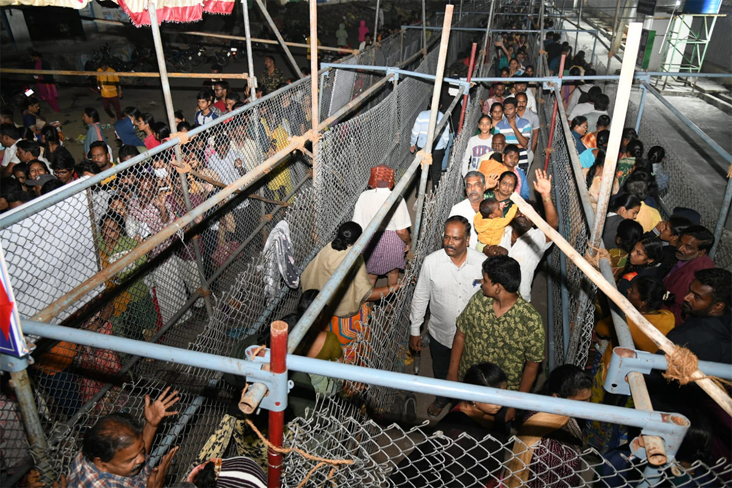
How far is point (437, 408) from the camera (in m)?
4.465
